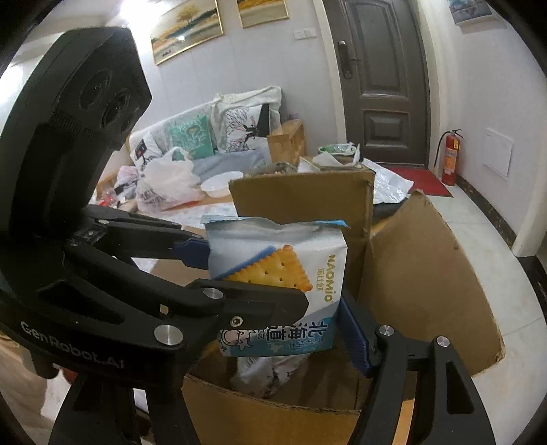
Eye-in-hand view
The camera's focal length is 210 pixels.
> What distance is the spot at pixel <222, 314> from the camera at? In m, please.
Approximately 0.06 m.
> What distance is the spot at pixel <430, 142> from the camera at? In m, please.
Approximately 1.48 m.
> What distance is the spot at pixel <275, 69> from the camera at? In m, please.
Approximately 1.32 m.
